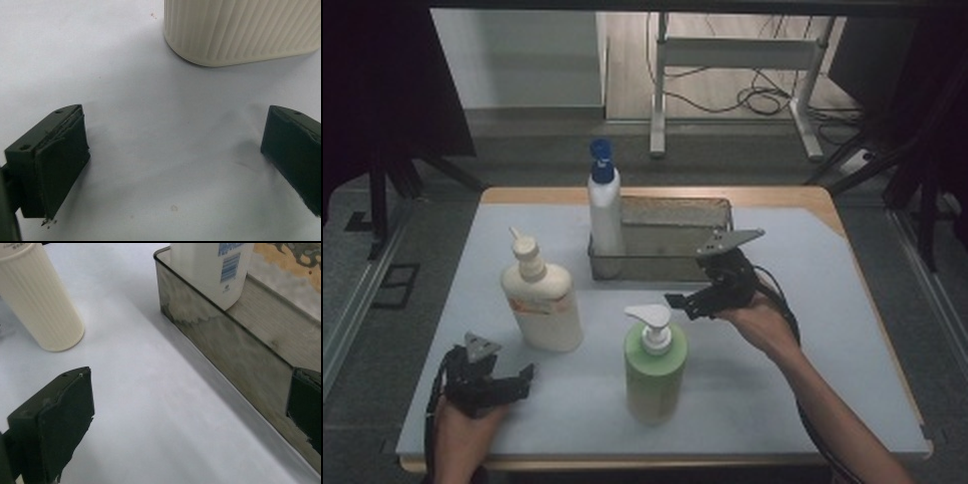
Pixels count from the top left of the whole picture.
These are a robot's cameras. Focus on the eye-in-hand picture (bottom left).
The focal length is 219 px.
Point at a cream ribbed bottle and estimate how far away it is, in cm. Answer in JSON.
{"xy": [33, 298], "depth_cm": 19.4}
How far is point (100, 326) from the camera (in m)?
0.274
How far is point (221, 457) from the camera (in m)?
0.186
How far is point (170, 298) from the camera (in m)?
0.239
